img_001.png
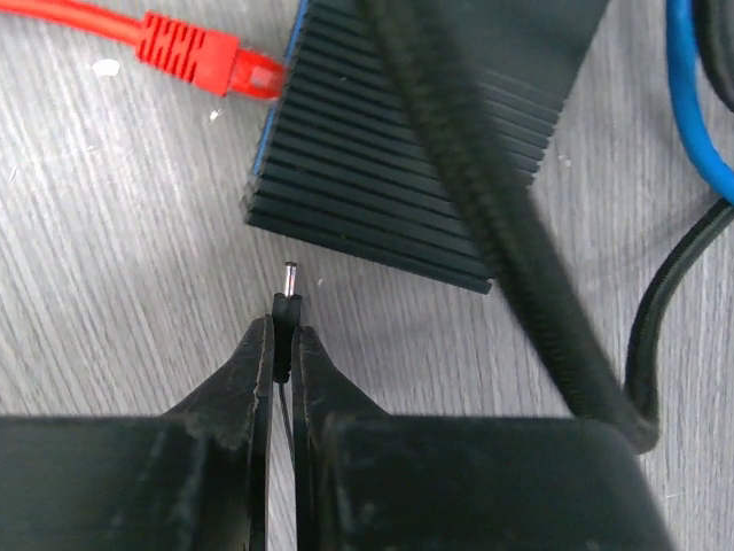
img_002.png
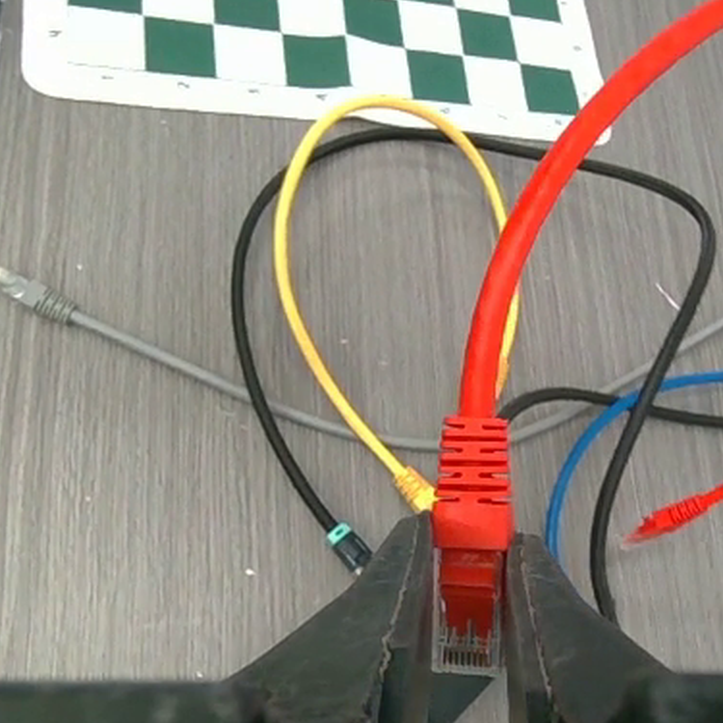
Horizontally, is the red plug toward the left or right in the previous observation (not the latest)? left
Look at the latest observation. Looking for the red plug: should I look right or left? right
